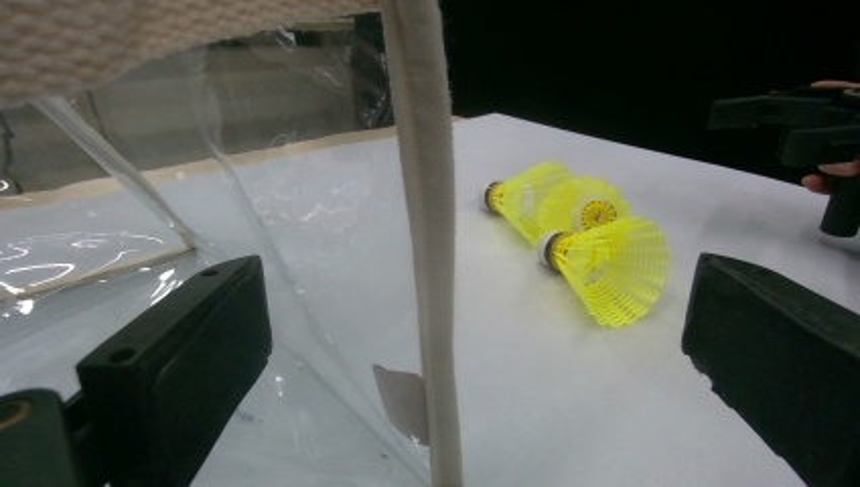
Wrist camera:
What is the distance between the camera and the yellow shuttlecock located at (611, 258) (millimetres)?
Approximately 287 millimetres
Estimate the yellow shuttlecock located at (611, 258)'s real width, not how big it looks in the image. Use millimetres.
Approximately 61 millimetres
